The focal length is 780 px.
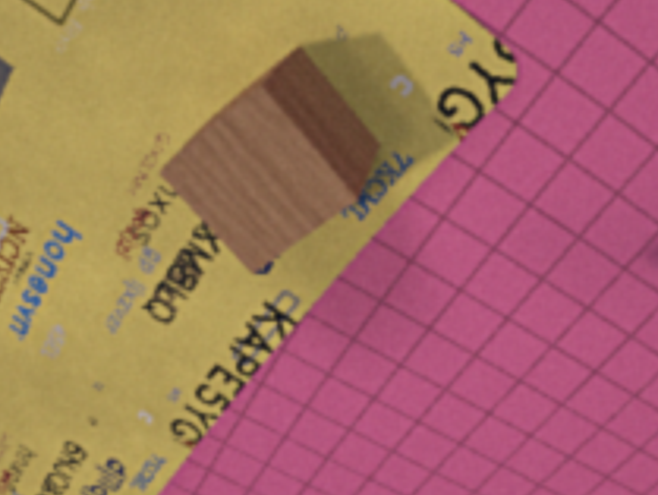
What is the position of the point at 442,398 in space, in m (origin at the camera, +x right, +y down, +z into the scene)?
(0.039, 0.052, 0.264)

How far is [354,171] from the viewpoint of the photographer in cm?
19.7

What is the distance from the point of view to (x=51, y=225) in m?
0.257

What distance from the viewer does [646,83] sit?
0.197 meters

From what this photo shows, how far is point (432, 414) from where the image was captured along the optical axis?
0.879 ft

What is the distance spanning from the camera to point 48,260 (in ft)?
0.869

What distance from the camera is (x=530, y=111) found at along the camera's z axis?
8.23 inches

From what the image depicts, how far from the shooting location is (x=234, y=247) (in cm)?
20.4

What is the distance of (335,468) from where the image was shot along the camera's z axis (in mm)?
290
